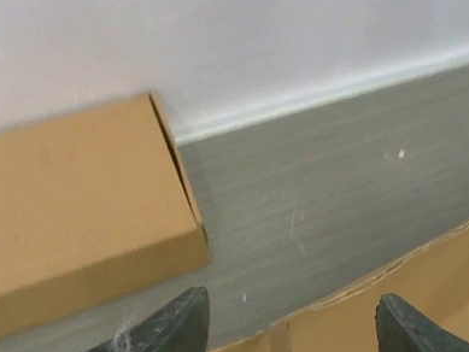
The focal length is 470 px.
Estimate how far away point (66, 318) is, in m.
0.46
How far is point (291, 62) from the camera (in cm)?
56.0
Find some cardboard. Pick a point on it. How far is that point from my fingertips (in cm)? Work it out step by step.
Where the fingertips would meet: at (287, 294), depth ~ 14.9 cm
Cardboard: at (48, 220), depth ~ 43.6 cm
Forward = object depth - fingertip depth = 43.6 - 14.9 = 28.7 cm
Right of the fingertips ~ -22.7 cm
Down from the fingertips ~ -3.6 cm
Distance = sqrt(forward**2 + right**2 + down**2) = sqrt(28.7**2 + (-22.7)**2 + (-3.6)**2) = 36.8 cm
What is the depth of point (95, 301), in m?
0.46
